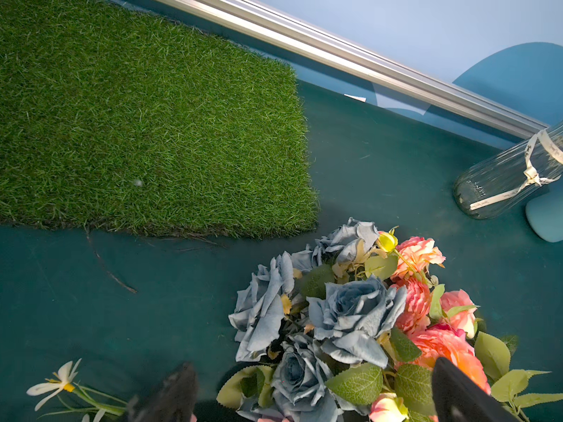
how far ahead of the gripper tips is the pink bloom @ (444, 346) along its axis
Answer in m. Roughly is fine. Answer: 0.08
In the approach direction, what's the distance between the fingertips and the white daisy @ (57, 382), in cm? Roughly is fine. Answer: 6
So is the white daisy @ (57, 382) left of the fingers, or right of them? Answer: left
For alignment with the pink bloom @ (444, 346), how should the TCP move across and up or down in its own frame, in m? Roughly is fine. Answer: right 0.12 and down 0.10
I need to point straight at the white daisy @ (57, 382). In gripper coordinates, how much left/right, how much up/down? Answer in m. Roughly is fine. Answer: left 0.21 and down 0.10
